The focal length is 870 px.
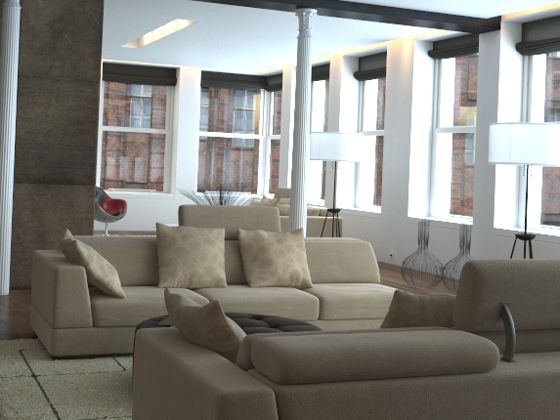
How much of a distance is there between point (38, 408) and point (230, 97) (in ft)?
41.1

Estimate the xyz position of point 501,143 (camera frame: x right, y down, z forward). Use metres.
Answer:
(1.96, -0.59, 7.67)

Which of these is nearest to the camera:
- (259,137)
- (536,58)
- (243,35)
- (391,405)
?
(391,405)

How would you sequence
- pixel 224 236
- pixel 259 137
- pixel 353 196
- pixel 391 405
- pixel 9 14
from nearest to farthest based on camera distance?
pixel 391 405 → pixel 224 236 → pixel 9 14 → pixel 353 196 → pixel 259 137

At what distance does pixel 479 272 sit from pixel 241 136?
1359cm

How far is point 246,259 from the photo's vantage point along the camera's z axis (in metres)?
6.29

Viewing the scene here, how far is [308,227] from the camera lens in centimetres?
1183

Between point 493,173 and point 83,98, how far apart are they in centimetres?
459

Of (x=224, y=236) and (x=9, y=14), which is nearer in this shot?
(x=224, y=236)

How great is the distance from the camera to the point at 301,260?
6371 millimetres

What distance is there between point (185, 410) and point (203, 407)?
0.19 meters

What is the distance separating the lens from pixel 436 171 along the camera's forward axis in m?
11.4

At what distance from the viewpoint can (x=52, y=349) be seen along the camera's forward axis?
5291 mm

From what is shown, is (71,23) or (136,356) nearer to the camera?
(136,356)

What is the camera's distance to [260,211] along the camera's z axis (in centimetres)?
656

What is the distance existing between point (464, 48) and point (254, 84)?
644cm

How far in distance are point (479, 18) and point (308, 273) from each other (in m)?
4.56

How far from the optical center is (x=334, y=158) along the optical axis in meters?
11.0

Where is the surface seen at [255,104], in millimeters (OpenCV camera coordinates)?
(-472, -2049, 16634)

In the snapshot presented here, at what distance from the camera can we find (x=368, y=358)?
2743 millimetres

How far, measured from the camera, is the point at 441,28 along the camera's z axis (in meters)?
9.74

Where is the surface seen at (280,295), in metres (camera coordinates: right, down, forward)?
(0.01, 0.58, 5.93)

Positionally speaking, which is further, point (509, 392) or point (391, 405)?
point (509, 392)
